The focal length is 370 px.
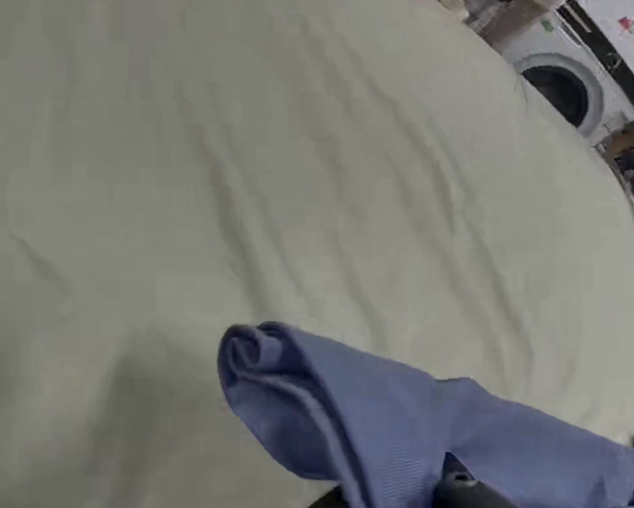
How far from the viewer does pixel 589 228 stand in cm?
53.3

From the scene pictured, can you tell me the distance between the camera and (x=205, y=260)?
0.203 m

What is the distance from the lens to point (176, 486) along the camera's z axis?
0.477 ft

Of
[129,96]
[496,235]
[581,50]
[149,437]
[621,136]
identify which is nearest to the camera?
[149,437]

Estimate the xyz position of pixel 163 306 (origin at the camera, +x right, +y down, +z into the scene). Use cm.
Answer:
(-7.9, 2.5, 18.2)

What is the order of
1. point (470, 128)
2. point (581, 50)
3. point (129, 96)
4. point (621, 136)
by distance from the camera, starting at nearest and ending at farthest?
1. point (129, 96)
2. point (470, 128)
3. point (581, 50)
4. point (621, 136)

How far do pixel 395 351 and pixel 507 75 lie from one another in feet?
2.557

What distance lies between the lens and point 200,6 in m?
0.300

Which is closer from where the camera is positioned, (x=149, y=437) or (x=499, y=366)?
(x=149, y=437)

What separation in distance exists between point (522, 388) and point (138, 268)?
302mm

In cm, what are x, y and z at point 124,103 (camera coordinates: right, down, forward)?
(-13.2, -10.0, 22.2)

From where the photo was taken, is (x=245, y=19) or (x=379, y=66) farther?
(x=379, y=66)

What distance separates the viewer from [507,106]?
585 millimetres

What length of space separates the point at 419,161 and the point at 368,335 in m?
0.195

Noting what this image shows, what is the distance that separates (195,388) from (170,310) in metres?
0.041

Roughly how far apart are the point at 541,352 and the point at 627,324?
1.039ft

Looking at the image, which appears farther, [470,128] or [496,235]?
[470,128]

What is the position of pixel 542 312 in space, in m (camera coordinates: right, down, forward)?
(0.235, 0.060, 0.338)

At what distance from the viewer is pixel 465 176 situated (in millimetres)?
378

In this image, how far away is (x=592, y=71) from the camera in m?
1.013

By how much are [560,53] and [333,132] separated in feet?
4.167

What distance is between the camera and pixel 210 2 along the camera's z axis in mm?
311

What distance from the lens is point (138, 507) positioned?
13.3 cm
